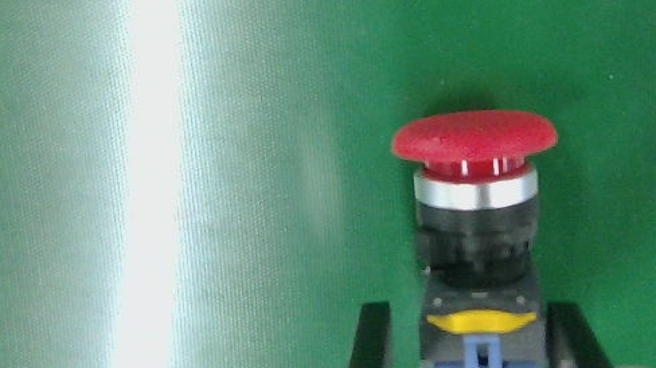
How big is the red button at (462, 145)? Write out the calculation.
True span ≈ 4.0 cm
Edges: (393, 145), (554, 145)
Span in pixels = 554 - 393 = 161 px
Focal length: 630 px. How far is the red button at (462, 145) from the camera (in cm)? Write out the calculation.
Distance = focal length · true span / span in pixels = 630 · 4.0 / 161 = 15.7 cm
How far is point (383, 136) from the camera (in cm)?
17.2
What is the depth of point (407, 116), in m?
0.17
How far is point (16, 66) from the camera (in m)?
0.17
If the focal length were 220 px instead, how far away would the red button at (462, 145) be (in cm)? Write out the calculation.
Distance = focal length · true span / span in pixels = 220 · 4.0 / 161 = 5.5 cm
